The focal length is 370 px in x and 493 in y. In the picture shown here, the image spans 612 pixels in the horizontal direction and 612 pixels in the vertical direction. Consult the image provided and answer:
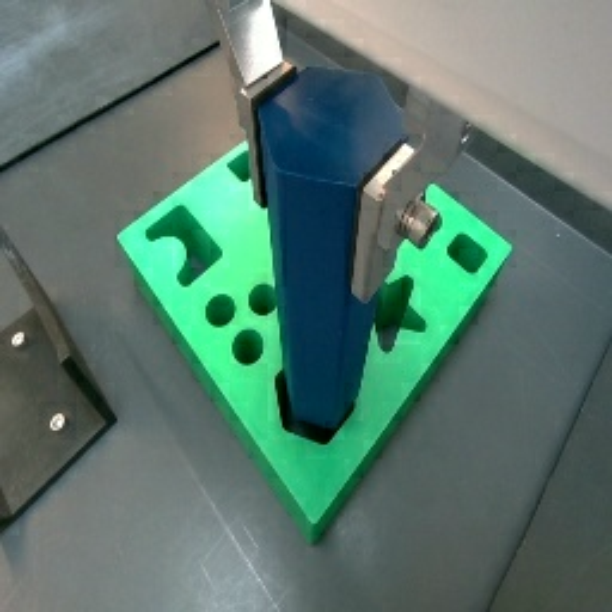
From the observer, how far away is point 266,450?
0.728ft

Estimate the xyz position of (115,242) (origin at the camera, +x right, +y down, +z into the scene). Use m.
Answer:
(-0.177, -0.046, 0.359)

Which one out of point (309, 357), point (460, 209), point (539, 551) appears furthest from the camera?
point (460, 209)

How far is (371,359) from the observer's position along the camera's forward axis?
249mm

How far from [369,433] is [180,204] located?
20.7cm

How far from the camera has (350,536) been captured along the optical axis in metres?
0.25

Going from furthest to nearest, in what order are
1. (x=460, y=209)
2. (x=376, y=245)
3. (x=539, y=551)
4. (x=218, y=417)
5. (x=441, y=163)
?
(x=460, y=209) → (x=218, y=417) → (x=539, y=551) → (x=376, y=245) → (x=441, y=163)

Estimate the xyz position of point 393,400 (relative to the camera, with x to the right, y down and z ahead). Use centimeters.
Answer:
(6.0, 4.5, 23.7)

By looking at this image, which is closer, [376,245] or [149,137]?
[376,245]

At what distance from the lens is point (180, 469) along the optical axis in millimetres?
265

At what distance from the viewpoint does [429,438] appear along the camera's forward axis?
0.28m

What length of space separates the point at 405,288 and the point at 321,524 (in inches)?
5.68

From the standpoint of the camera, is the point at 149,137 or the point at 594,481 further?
the point at 149,137

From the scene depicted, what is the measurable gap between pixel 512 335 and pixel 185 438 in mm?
275

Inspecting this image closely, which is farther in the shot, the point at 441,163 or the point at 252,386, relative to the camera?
the point at 252,386

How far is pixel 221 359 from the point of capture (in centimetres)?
24.8

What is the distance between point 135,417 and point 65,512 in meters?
0.06

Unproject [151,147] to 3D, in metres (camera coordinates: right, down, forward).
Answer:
(-0.168, -0.136, 0.422)

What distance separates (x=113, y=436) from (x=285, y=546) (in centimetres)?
14.0

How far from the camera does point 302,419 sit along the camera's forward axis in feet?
0.73

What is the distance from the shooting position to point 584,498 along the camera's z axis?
23.3cm

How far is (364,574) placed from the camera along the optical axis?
0.24 metres

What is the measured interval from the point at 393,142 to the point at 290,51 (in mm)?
453
